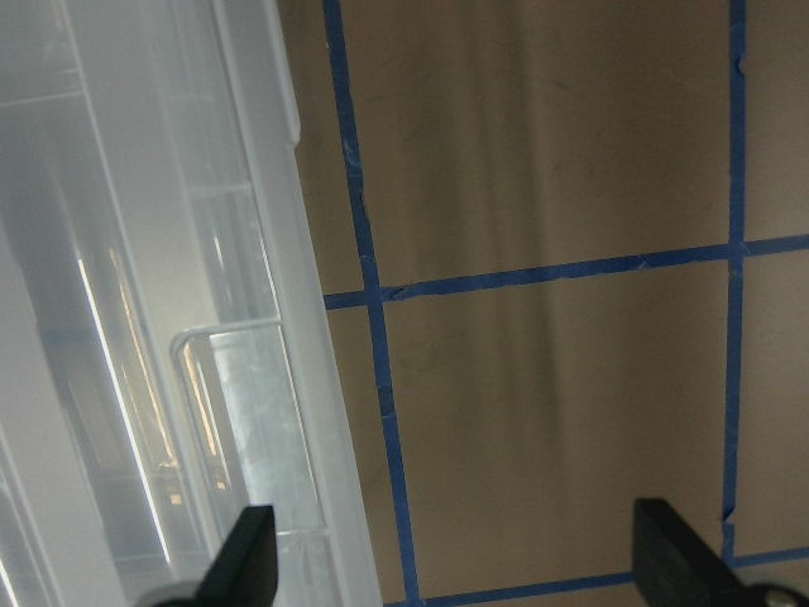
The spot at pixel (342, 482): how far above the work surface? 169 mm
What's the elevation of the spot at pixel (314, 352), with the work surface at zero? 155 mm
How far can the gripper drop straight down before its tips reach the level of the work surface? 230 mm
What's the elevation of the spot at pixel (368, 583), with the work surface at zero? 167 mm
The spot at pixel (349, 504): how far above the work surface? 168 mm
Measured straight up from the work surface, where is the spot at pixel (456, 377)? 0 mm
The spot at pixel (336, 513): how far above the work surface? 172 mm
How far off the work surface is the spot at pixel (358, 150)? 0 mm
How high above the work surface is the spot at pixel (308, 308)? 153 mm
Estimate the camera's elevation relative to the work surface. 369 mm
